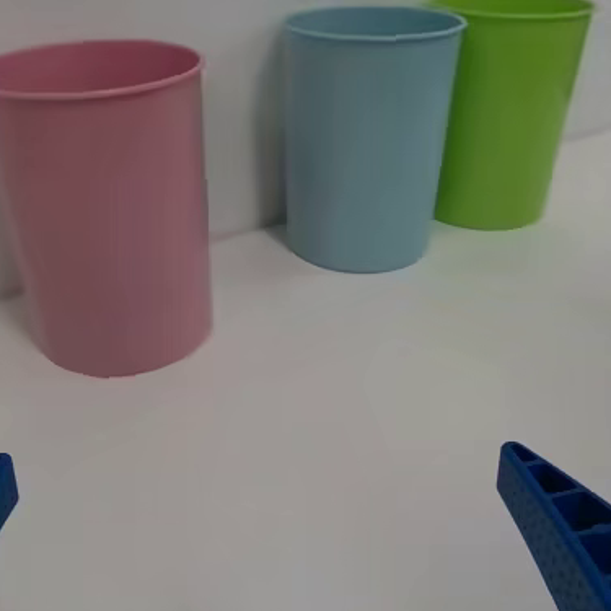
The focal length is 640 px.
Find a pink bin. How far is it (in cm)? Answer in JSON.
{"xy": [98, 206], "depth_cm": 41.9}
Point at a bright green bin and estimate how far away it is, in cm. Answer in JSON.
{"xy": [501, 108], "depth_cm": 61.7}
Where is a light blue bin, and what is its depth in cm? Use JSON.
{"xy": [367, 137], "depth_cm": 54.9}
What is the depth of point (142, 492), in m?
0.402
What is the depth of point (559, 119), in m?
0.639
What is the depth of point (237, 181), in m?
0.669
